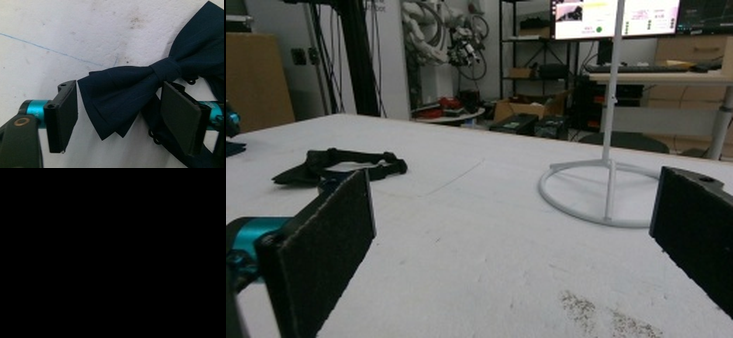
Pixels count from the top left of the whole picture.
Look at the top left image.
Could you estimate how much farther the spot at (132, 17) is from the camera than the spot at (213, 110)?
around 52 mm
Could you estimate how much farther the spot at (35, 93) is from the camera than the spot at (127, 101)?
around 37 mm
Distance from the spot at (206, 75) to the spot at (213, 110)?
around 40 mm
